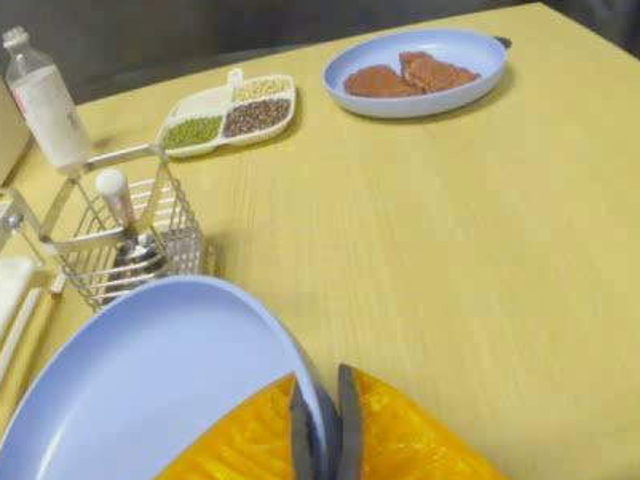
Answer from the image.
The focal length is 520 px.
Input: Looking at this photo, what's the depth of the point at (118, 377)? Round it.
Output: ~0.23 m
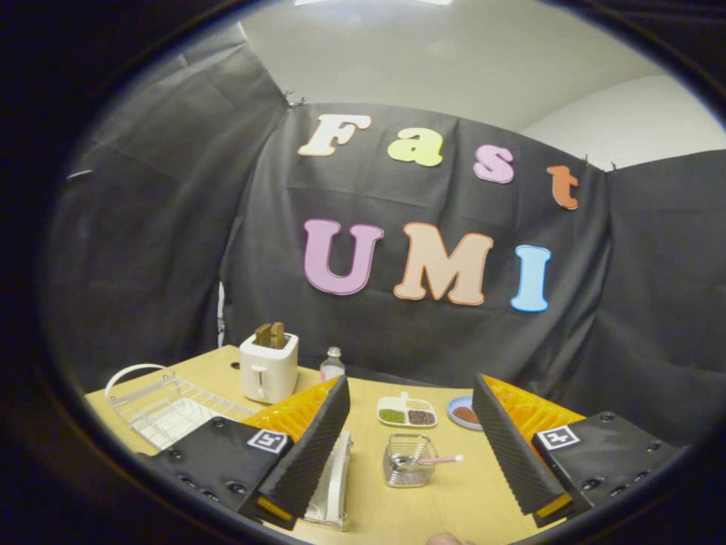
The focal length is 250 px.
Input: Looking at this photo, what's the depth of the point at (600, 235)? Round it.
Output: ~0.71 m
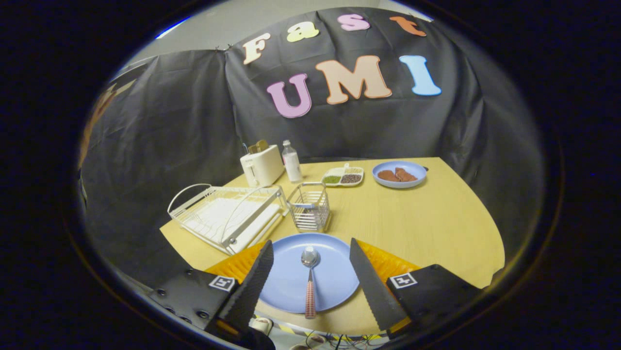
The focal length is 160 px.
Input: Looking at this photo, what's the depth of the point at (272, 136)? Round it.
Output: ~1.02 m
